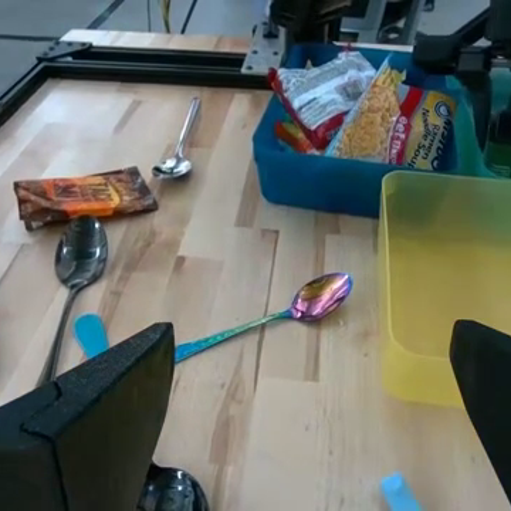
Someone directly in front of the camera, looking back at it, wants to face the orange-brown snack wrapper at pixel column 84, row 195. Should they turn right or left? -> Right
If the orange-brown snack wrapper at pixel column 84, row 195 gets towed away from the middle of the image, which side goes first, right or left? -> Left
